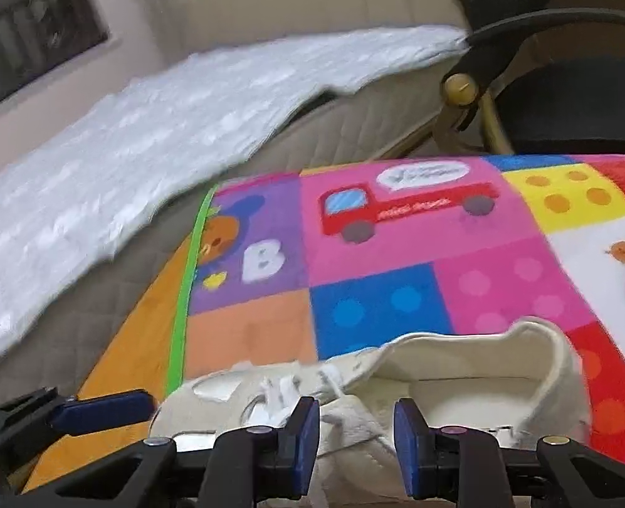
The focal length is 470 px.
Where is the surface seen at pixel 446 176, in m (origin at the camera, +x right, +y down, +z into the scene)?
(0.128, -0.077, 0.439)

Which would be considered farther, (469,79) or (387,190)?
(469,79)

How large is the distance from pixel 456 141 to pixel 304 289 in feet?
1.458

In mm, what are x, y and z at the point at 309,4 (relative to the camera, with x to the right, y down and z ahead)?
(-24, -774, 1309)

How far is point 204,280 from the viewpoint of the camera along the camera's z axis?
40.3 cm

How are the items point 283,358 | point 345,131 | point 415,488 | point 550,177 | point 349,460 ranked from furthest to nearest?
1. point 345,131
2. point 550,177
3. point 283,358
4. point 349,460
5. point 415,488

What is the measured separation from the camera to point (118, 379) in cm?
39.8

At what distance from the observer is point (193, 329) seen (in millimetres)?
365

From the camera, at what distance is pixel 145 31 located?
2641 millimetres

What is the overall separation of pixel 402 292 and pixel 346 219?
10.0 centimetres

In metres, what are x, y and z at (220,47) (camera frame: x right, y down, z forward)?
(-0.368, -0.812, 1.697)

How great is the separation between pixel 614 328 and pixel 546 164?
23.1cm

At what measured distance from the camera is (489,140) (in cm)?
72.2

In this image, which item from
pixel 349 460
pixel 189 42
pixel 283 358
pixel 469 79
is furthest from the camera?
pixel 189 42

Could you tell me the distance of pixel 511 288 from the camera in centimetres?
32.0

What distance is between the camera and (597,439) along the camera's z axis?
0.206 m

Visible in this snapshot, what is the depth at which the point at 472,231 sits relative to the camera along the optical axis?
371 millimetres

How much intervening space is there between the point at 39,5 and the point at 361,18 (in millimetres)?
2222

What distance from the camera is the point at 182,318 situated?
14.81 inches

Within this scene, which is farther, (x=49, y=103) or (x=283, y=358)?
(x=49, y=103)

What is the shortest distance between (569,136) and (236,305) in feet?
2.071

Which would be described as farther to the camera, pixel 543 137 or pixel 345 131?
pixel 345 131

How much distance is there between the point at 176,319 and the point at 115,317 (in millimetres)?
274
